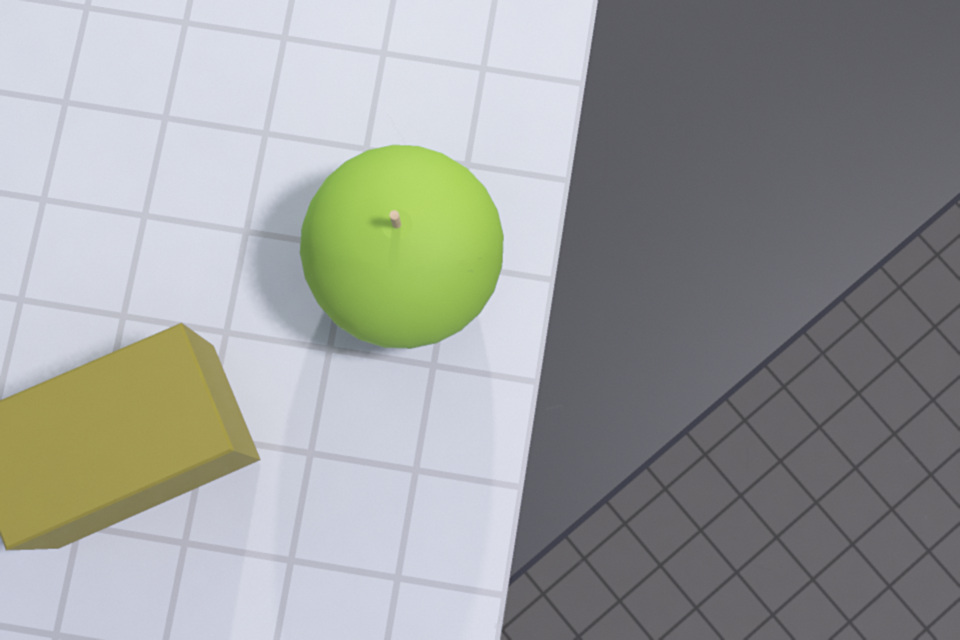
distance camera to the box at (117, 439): 344 millimetres
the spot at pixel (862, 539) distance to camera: 1229 millimetres
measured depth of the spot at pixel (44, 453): 343 millimetres
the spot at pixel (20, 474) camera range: 342 millimetres
